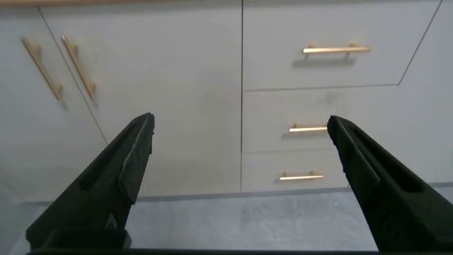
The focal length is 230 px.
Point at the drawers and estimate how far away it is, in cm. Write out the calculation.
Location: (325, 71)
Opposite edges: (243, 45), (419, 39)
Apparent size = √((419 - 243)² + (45 - 39)²) = 176 px
Real size ≈ 37.4 cm
Distance = focal length × real size / apparent size = 230 × 37.4 / 176 = 48.9 cm
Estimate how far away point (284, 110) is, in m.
0.59
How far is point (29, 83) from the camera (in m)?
0.53
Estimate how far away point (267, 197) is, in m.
0.90
